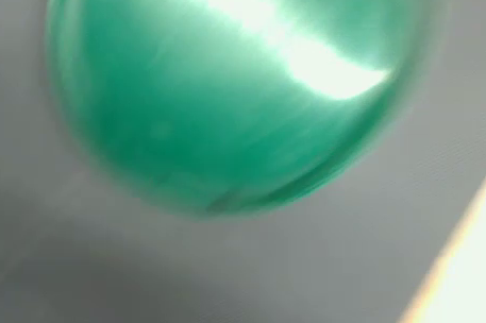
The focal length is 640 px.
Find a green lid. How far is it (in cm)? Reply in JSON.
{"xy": [235, 79], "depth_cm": 16.9}
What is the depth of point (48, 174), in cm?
17.6
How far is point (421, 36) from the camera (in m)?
0.171
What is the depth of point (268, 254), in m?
0.186
